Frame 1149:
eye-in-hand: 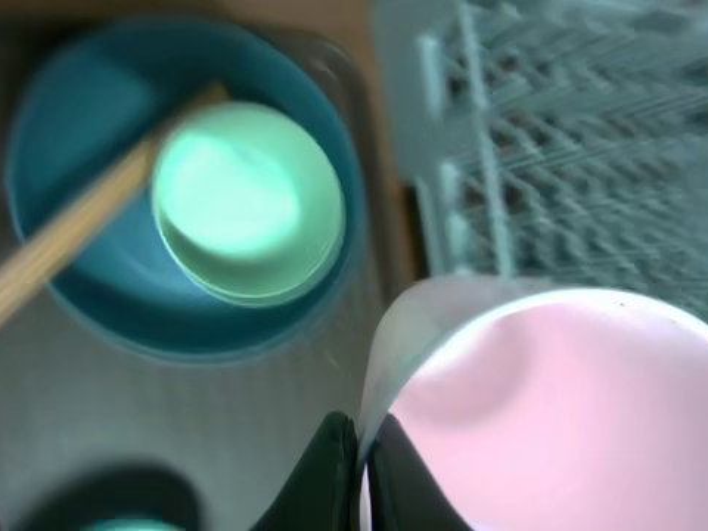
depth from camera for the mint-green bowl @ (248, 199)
32.6 centimetres.
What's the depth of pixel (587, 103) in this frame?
49.9 centimetres.
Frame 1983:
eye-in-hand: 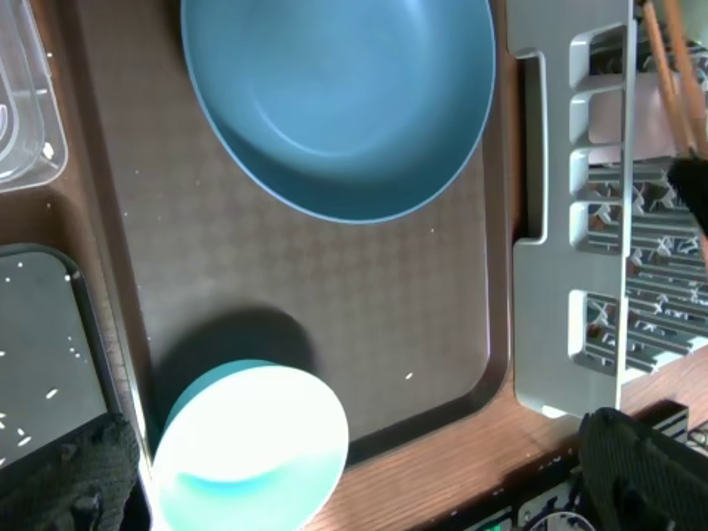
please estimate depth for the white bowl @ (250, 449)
33.5 centimetres.
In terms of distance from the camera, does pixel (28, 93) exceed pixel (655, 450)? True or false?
True.
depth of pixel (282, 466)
34.4 centimetres.
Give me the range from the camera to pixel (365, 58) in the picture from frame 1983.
32.8 centimetres.
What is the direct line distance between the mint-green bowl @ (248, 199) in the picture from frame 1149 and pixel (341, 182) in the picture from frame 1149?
6.5 centimetres.
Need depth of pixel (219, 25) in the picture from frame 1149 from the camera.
28.9 centimetres.
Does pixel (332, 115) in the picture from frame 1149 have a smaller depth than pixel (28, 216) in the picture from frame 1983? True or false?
False.
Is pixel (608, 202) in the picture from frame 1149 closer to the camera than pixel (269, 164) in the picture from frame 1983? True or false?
False.
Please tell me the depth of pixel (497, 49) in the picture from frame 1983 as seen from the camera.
38.0 centimetres.
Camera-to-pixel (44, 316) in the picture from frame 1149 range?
27.7 centimetres.
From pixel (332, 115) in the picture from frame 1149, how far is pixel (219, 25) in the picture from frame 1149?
8.9 centimetres.
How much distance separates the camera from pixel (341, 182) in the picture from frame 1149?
33.6 centimetres.
